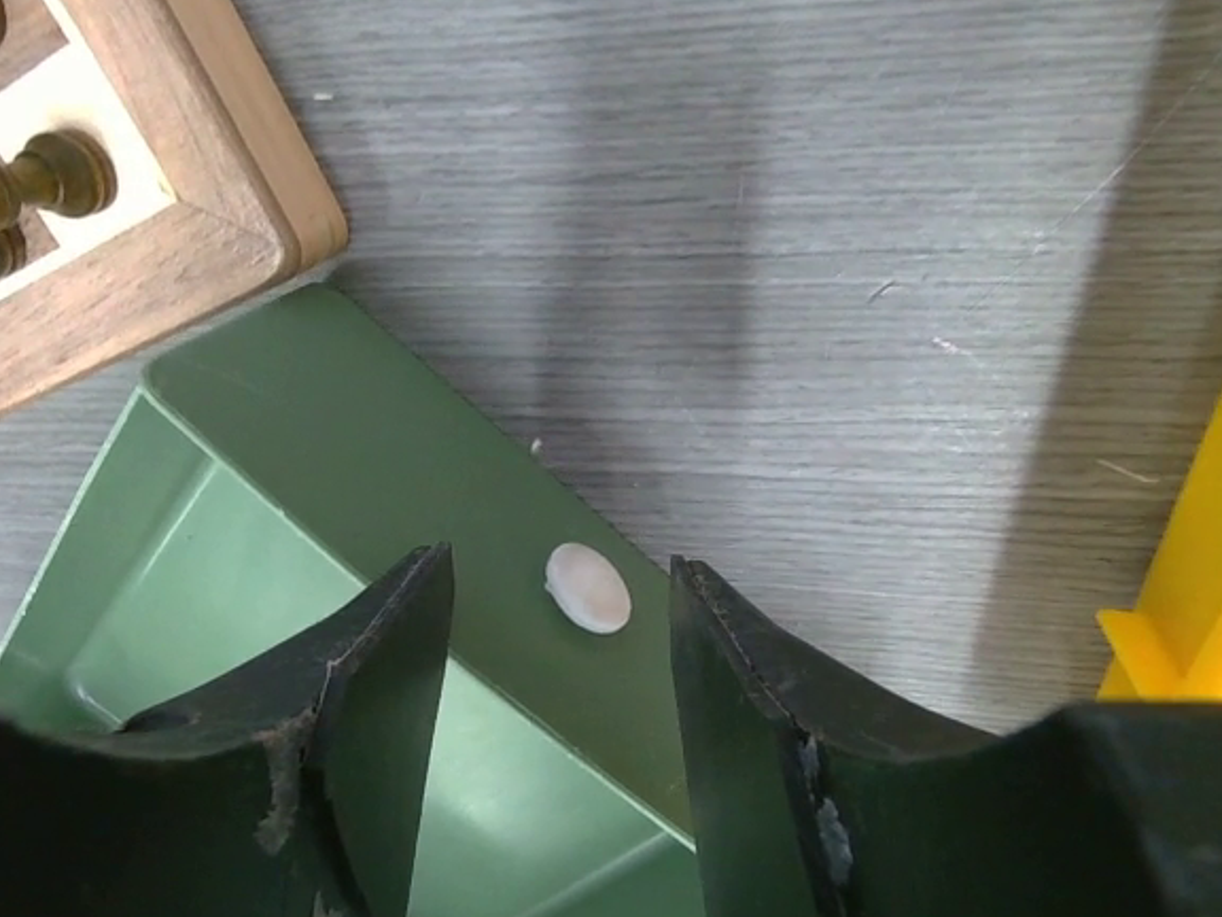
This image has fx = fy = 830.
**What width must the gripper clear to close on the small white nub at [584, 584]? Tell me briefly.**
The small white nub at [584, 584]: about 2.2 cm.

**How far into the scene is the chessboard at [136, 58], counting from the camera? Tell me briefly.**
Somewhere near 15.7 cm.

**Which is at less depth: the green tray at [287, 453] or the small white nub at [584, 584]? Tell me briefly.**
That would be the green tray.

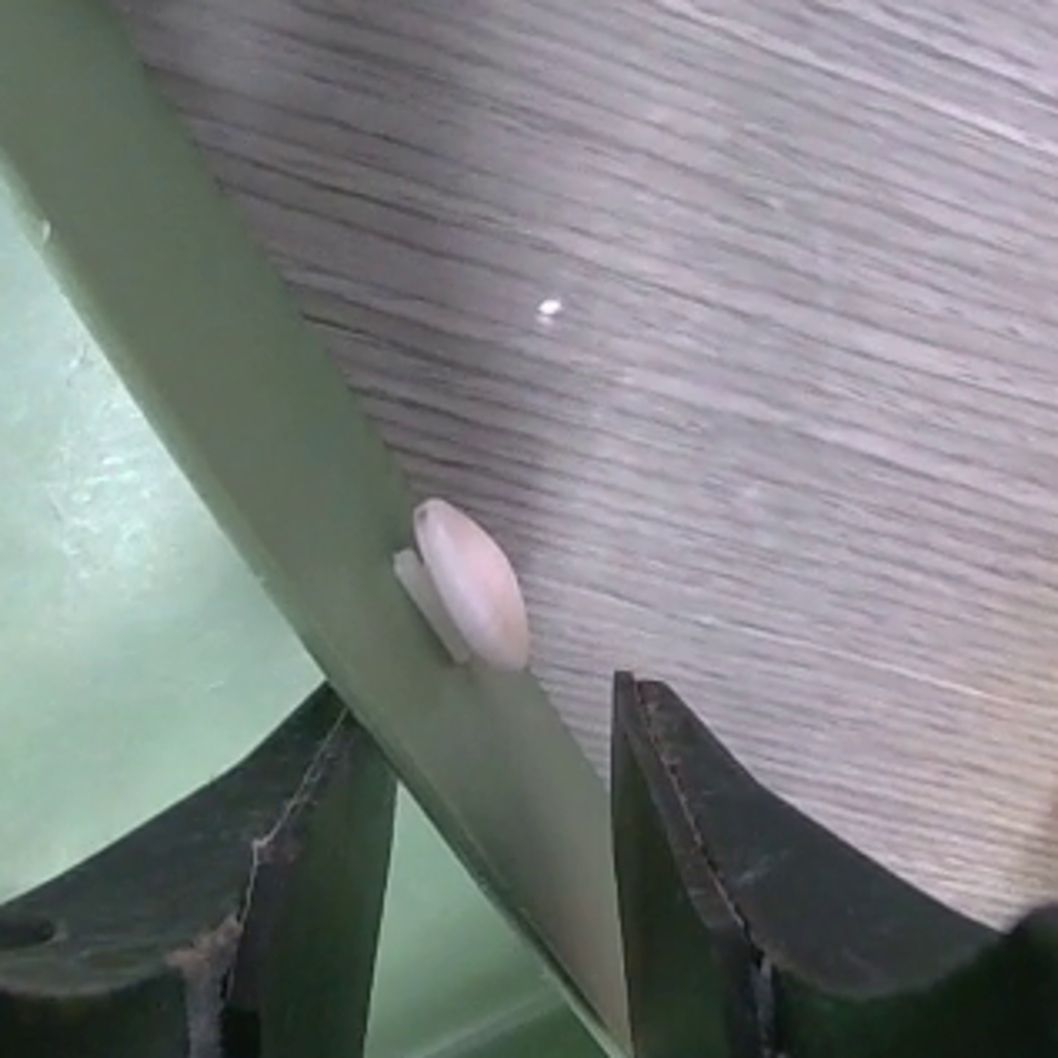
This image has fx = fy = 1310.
**How far into the scene is the small white nub at [455, 572], counting from the camera? Tell me briefly.**
Somewhere near 15.0 cm.

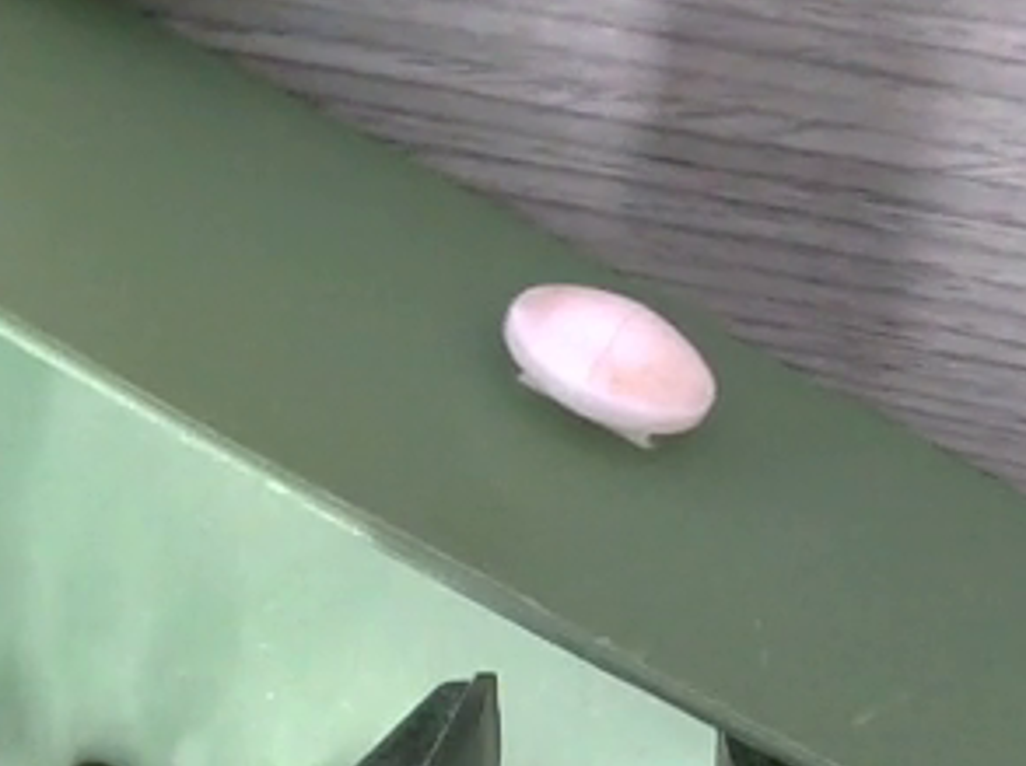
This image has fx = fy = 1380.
**How far into the scene is the small white nub at [593, 351], counting from the camera? Tell me briefly.**
Somewhere near 13.0 cm.

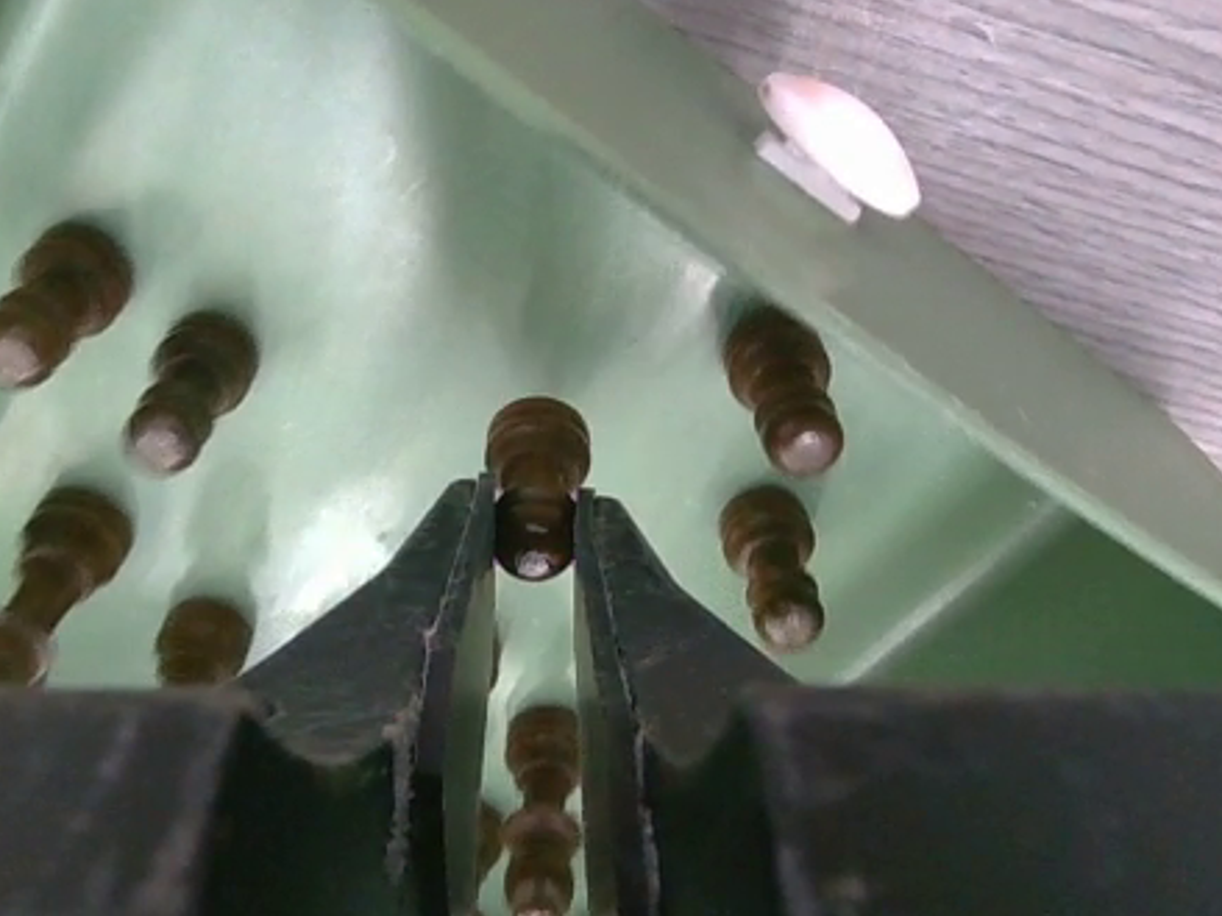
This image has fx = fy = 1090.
**How far into the scene is the small white nub at [836, 148], counting from the camera? Tell me briefly.**
Somewhere near 11.4 cm.

